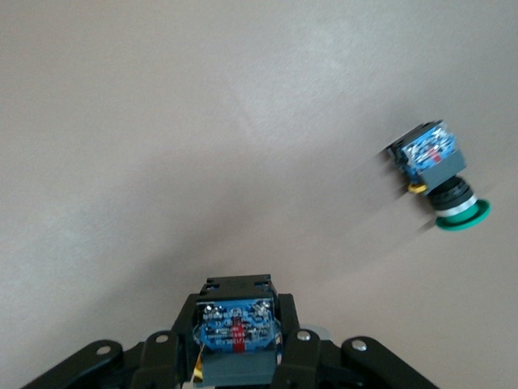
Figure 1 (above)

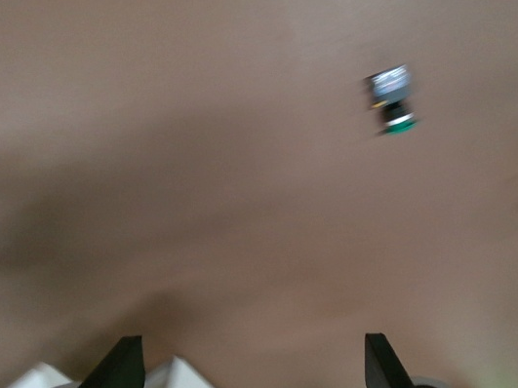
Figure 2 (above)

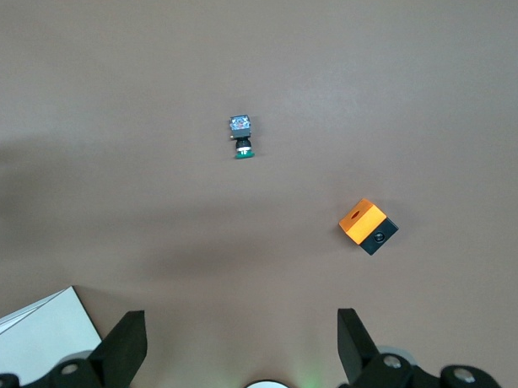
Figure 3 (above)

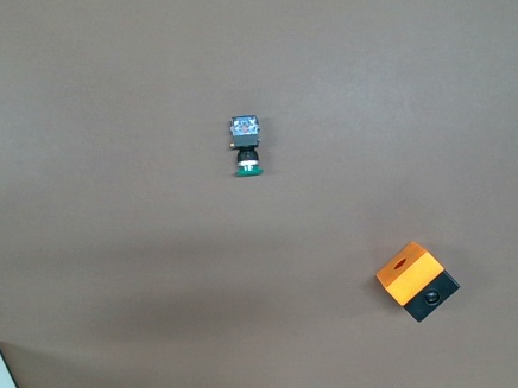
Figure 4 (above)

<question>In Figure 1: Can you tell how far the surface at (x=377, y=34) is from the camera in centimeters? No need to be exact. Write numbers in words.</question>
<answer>Twenty-three centimetres.</answer>
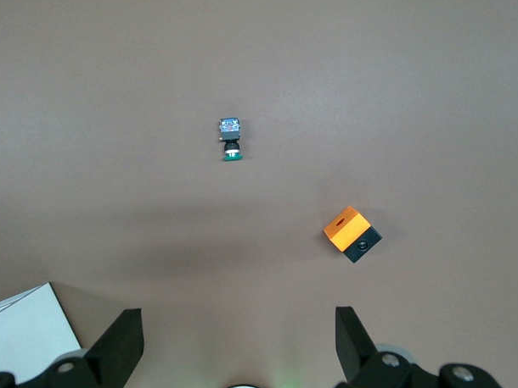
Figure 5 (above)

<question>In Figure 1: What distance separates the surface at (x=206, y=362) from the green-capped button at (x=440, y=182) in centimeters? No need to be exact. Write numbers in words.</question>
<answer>Twenty centimetres.</answer>
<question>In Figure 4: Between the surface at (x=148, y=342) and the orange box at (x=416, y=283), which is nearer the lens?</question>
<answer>The orange box at (x=416, y=283).</answer>
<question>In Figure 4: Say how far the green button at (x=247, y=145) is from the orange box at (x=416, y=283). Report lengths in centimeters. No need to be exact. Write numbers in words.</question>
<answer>Twenty-nine centimetres.</answer>
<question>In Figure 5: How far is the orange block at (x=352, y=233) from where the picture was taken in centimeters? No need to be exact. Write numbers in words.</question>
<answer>Fifty-nine centimetres.</answer>
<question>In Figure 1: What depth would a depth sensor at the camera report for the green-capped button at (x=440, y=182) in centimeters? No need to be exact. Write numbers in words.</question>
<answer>Twenty-three centimetres.</answer>
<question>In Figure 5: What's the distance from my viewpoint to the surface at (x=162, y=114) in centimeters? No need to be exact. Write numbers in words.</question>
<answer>Sixty-four centimetres.</answer>
